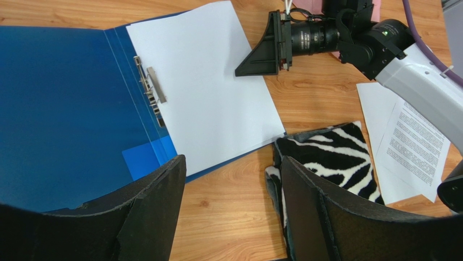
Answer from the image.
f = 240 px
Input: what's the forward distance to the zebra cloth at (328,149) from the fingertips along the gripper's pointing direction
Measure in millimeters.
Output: 198 mm
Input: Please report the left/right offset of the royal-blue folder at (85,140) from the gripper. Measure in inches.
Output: 9.8 in to the left
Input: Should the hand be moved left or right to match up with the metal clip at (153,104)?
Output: left
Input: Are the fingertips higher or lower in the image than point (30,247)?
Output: higher
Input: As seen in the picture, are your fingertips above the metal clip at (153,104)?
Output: no
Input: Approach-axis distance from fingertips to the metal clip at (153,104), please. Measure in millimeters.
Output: 231 mm
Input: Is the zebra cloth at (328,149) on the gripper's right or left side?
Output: right
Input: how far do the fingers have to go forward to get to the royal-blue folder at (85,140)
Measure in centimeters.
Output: 15.6 cm
